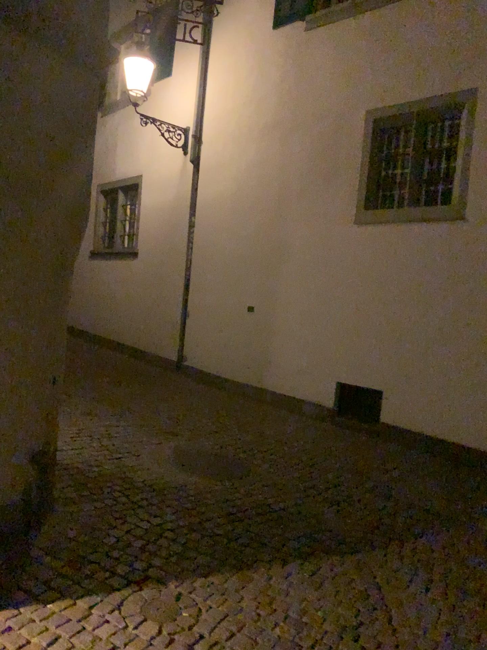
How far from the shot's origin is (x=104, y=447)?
15.3 ft

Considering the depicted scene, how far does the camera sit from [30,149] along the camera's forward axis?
297 centimetres

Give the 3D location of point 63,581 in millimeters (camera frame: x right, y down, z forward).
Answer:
(-900, 1323, 2709)

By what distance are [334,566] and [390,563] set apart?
0.38 m

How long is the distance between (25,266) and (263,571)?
2185mm

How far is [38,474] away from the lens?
3223 millimetres

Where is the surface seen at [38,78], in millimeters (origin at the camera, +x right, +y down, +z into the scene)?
(-1123, -1312, 2961)

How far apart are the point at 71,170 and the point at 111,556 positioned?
2238 mm

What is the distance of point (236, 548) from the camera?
3.27 metres

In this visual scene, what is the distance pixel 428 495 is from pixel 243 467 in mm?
1564

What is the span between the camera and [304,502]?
4109 millimetres

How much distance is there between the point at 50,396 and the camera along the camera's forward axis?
10.7 ft

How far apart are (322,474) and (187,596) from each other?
228 centimetres

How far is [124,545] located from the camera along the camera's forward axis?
3125 millimetres

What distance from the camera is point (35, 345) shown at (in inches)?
124

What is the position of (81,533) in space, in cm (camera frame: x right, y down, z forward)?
(-96, 128, 320)

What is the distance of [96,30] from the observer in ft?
10.9
